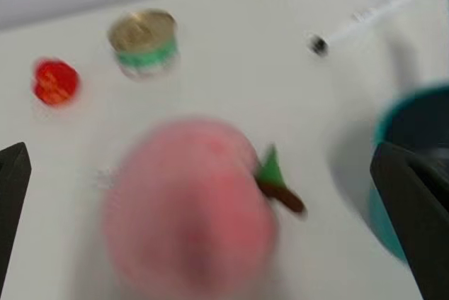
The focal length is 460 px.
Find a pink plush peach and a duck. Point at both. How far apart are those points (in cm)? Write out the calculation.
Pink plush peach: pixel (190, 204), depth: about 23.2 cm
Duck: pixel (56, 81), depth: about 42.6 cm
Gap across the image: about 15.7 cm
Depth gap = 42.6 - 23.2 = 19.4 cm
Distance = sqrt(gap across the image^2 + depth gap^2) = sqrt(15.7^2 + 19.4^2) = 25.0 cm
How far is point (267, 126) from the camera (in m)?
0.370
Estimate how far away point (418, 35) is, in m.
0.408
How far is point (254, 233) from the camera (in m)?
0.237
